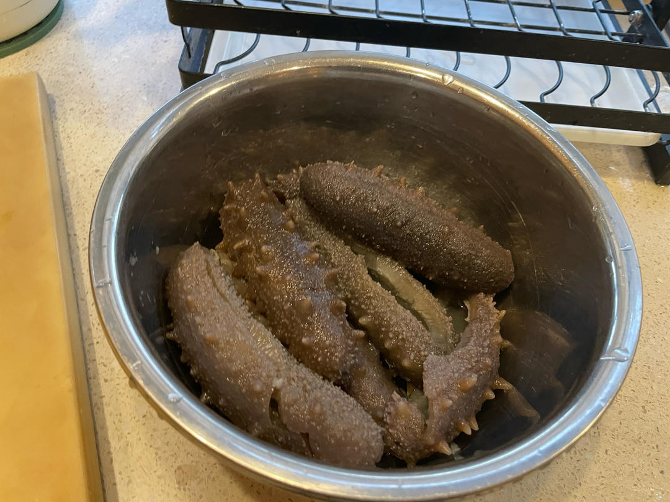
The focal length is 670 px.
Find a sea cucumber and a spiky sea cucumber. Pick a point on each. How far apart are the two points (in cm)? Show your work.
Sea cucumber: at (299, 295), depth ≈ 29.6 cm
Spiky sea cucumber: at (261, 370), depth ≈ 26.9 cm
Difference across the image ≈ 3.1 cm
Depth difference = 29.6 - 26.9 = 2.7 cm
Straight-line distance = sqrt(difference across the image^2 + depth difference^2) = sqrt(3.1^2 + 2.7^2) = 4.1 cm
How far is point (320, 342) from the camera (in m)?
0.287
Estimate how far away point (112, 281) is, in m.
0.254
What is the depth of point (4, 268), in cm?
34.2
